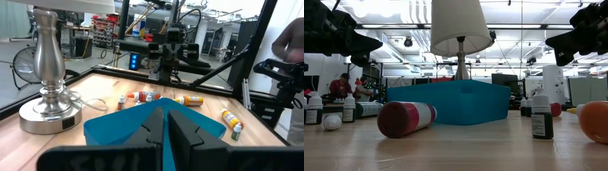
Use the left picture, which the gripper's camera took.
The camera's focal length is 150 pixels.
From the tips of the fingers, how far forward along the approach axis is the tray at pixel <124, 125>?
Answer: approx. 20 centimeters
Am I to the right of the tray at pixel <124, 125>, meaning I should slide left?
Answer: yes
